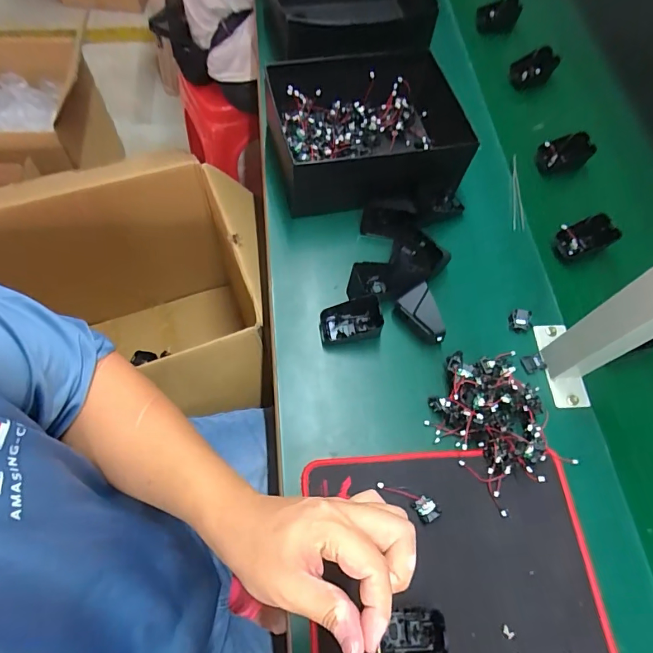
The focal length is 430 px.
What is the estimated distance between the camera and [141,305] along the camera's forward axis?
3.313ft

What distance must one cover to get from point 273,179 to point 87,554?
0.464 m

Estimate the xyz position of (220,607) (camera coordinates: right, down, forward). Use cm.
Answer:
(-12.9, 34.0, 50.8)

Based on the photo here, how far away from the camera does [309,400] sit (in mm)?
457

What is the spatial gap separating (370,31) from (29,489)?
673mm

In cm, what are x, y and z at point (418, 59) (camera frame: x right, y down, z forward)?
(11.9, -34.9, 58.2)

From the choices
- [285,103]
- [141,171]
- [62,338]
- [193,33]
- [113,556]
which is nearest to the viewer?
[113,556]

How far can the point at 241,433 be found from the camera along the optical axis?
602mm

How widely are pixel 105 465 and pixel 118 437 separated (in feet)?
0.097

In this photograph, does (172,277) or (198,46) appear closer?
(198,46)

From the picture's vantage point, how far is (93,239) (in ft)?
2.717

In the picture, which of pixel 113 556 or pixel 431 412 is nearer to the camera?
pixel 113 556

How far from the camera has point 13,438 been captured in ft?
0.827

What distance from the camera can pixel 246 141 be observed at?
1.033 metres

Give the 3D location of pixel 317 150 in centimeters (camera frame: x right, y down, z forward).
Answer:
(-1.2, -22.4, 55.9)

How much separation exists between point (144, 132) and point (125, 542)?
1402 mm

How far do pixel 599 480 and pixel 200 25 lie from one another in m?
0.933

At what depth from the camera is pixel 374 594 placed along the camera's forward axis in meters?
0.259

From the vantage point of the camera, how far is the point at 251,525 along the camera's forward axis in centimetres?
29.5

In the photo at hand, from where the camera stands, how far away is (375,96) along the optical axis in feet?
1.973

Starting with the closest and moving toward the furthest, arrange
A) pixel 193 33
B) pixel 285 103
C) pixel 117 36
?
pixel 285 103, pixel 193 33, pixel 117 36

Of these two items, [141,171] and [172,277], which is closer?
[141,171]

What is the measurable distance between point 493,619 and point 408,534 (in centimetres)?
19.1
